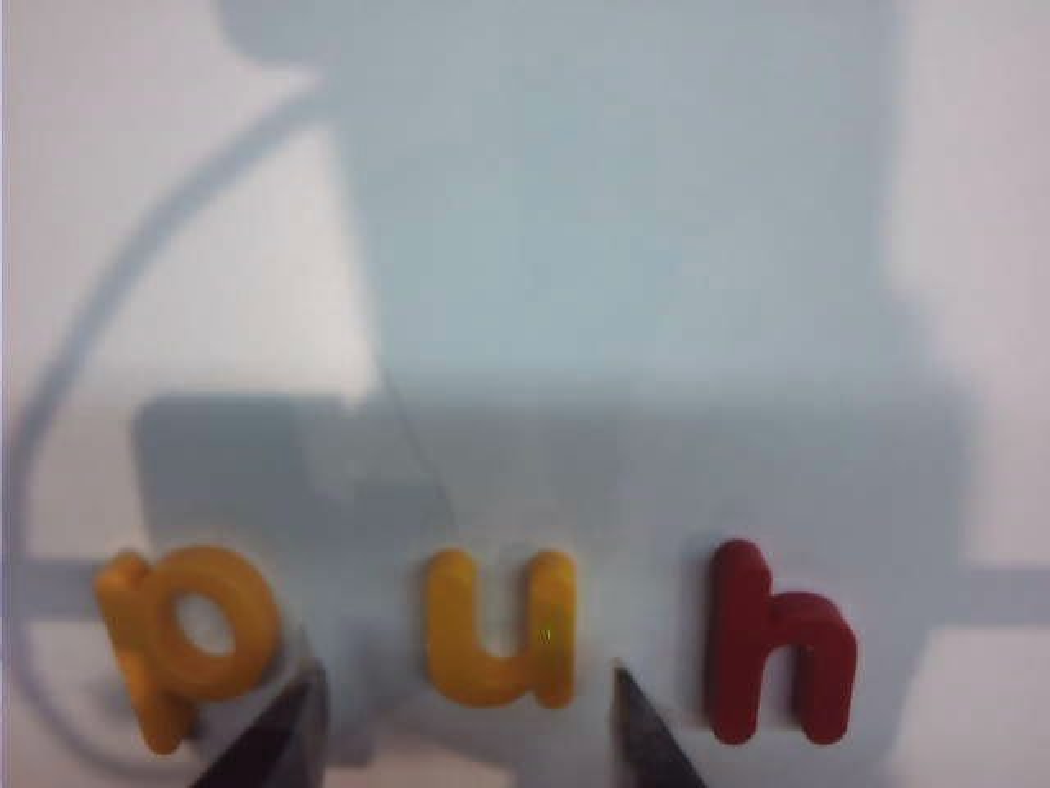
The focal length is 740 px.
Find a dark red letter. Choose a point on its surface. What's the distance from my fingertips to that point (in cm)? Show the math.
Where the fingertips would meet: at (464, 682), depth ≈ 9.6 cm
Dark red letter: at (752, 623), depth ≈ 10.8 cm
Ahead = object depth − fingertip depth = 10.8 − 9.6 = 1.2 cm
Right of the fingertips ≈ 4.0 cm
Down from the fingertips ≈ -0.4 cm
Straight-line distance = √(ahead² + right² + down²) = √(1.2² + 4.0² + (-0.4)²) = 4.2 cm
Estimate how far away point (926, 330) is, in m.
0.100
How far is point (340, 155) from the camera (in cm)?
9.4
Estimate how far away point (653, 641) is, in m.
0.116
